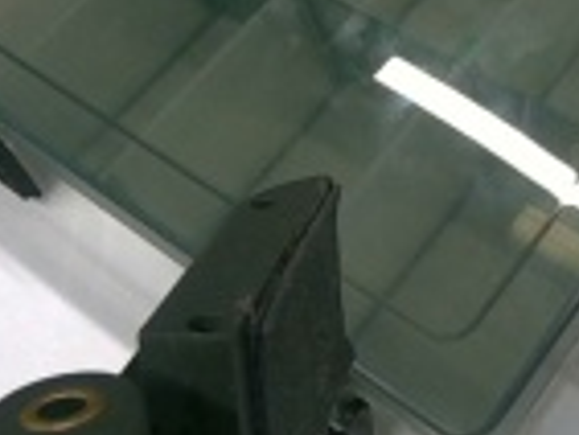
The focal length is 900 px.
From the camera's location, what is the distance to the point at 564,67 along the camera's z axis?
22.2 cm

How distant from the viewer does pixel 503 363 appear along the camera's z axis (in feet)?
0.50

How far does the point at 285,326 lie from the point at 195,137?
0.428ft

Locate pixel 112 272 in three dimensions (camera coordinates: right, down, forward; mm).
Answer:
(-42, 14, 238)

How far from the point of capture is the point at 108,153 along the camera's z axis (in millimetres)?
198

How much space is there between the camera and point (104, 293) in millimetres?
236

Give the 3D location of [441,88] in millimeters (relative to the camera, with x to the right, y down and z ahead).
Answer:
(32, -27, 185)

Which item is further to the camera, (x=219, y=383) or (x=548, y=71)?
(x=548, y=71)

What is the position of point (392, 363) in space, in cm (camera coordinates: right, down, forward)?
(1.8, 2.6, 15.8)

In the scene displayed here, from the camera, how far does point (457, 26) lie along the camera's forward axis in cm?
24.0

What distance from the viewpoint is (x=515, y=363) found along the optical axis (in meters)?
0.15

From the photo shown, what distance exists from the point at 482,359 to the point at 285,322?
0.08 m

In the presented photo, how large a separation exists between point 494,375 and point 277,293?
80mm

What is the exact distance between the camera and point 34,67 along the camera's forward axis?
0.21 m

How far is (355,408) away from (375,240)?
51 millimetres

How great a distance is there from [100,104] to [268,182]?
52mm

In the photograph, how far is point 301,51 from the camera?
0.22 meters

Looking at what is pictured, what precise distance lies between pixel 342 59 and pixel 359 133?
0.02m

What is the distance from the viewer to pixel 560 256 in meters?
0.16
